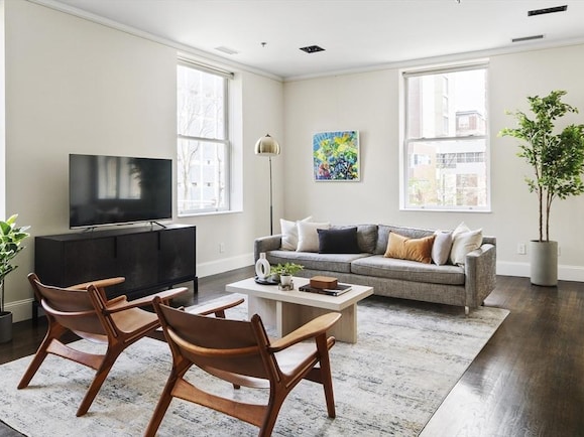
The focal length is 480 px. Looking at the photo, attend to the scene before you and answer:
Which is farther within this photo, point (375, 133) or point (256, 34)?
point (375, 133)

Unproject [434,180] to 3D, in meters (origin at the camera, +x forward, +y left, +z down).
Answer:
(6.86, -2.03, -0.54)

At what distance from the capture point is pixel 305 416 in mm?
2522

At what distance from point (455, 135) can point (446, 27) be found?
5.73 feet

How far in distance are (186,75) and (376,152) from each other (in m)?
2.94

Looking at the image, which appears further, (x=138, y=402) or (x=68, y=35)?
(x=68, y=35)

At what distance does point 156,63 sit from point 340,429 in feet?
15.4

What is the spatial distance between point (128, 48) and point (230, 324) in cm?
432

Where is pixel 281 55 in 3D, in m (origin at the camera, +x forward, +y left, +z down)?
(6.51, 0.14, -2.21)

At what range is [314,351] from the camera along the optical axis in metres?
2.42

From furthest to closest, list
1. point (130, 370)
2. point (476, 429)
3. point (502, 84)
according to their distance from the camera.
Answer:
point (502, 84) → point (130, 370) → point (476, 429)

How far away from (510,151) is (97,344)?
212 inches

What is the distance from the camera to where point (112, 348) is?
2590 mm

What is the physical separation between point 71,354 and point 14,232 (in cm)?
156

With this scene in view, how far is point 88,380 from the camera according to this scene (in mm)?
2997

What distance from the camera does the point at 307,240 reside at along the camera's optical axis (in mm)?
5538

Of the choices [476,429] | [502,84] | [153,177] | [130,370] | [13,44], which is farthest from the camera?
[502,84]

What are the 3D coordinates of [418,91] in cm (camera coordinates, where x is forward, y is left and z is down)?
(697, -183, -185)

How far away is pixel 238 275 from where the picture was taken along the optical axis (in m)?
6.40

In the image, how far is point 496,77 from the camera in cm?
630

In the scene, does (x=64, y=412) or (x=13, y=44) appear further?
(x=13, y=44)

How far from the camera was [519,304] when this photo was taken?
481 cm

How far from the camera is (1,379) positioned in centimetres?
297
